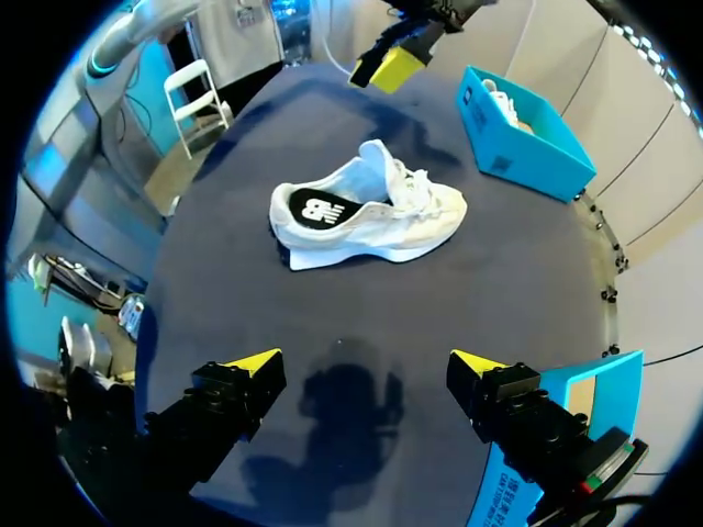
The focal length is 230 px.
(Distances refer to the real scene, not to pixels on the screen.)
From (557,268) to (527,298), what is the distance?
125 mm

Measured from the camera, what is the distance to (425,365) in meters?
0.29

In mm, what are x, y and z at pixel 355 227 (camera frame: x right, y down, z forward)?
(-13, -47, 257)

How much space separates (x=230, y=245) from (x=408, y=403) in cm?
36.7

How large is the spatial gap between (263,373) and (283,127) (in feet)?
1.82

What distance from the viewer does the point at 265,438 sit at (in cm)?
23.9

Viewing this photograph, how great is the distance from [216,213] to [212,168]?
0.486 ft

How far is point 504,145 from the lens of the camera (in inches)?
13.61

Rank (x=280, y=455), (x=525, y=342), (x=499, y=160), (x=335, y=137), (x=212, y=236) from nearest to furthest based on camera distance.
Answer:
(x=280, y=455)
(x=525, y=342)
(x=212, y=236)
(x=499, y=160)
(x=335, y=137)

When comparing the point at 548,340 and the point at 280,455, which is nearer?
the point at 280,455

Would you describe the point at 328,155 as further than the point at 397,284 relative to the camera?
Yes

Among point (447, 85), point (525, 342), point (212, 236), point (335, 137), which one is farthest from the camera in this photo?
point (447, 85)

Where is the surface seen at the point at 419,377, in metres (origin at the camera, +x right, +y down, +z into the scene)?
(0.070, 0.145, 0.285)

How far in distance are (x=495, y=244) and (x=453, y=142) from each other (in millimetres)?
274

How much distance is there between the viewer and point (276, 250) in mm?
339

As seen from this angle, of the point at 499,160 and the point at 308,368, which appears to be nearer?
the point at 308,368

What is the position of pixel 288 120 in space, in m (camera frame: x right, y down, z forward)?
(-0.196, -0.374, 0.465)

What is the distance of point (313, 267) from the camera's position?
0.33 meters

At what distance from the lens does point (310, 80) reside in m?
0.56

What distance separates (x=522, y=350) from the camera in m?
0.30

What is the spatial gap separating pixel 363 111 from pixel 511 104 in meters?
0.39

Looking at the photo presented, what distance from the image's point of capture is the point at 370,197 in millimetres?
317

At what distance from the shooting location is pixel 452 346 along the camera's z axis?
0.30 metres
